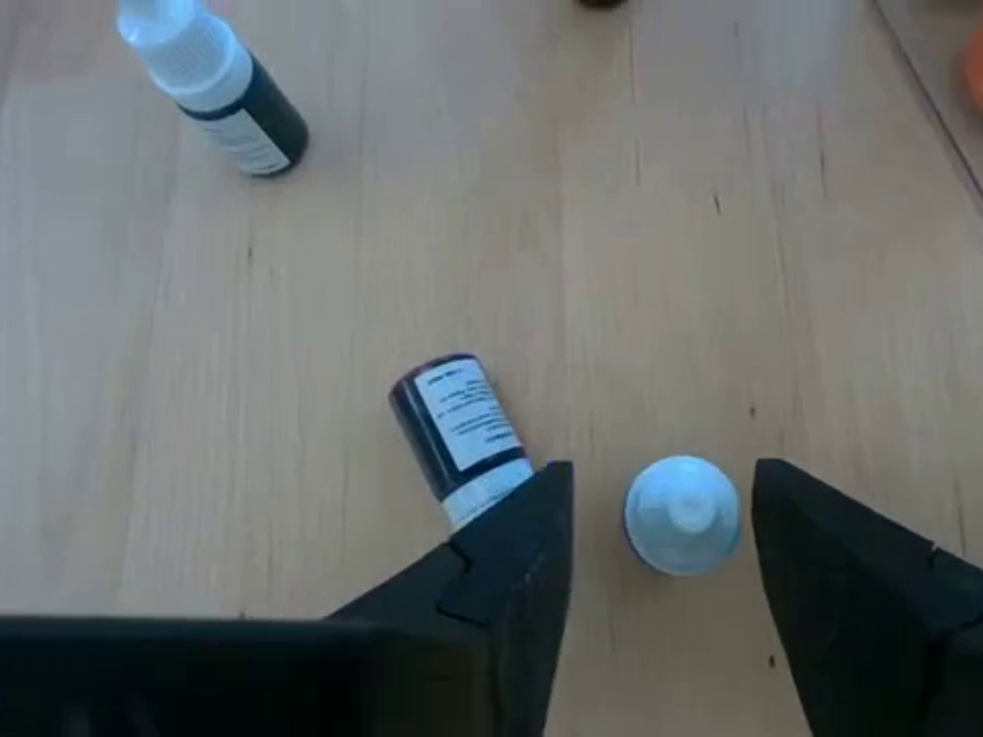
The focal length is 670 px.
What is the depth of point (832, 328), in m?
0.138
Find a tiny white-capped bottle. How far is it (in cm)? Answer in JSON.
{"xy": [214, 78], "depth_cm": 12.8}
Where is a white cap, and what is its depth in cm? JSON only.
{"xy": [682, 502], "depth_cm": 9.0}
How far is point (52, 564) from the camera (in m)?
0.137
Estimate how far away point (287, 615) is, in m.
0.131
